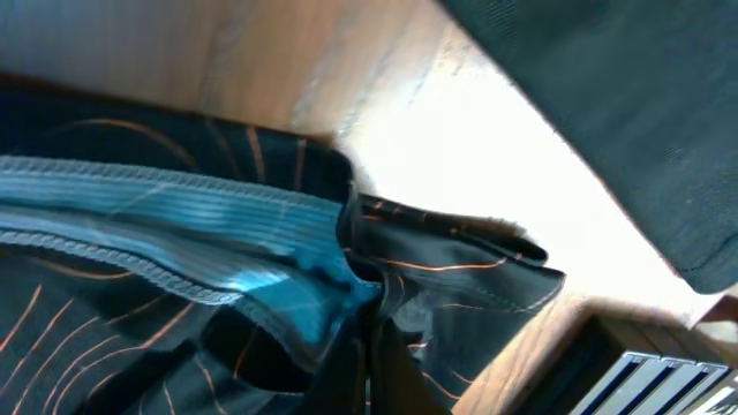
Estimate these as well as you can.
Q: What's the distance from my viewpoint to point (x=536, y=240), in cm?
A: Somewhere near 13.5 cm.
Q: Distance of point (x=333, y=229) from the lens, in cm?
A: Roughly 10.7 cm.
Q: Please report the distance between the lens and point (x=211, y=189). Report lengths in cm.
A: The camera is 9.8 cm from point (x=211, y=189).
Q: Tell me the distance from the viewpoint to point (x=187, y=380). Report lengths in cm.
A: Looks like 12.4 cm.
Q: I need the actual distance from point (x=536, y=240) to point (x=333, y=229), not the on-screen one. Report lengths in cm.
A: Looks like 7.7 cm.
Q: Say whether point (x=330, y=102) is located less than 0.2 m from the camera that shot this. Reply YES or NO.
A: YES
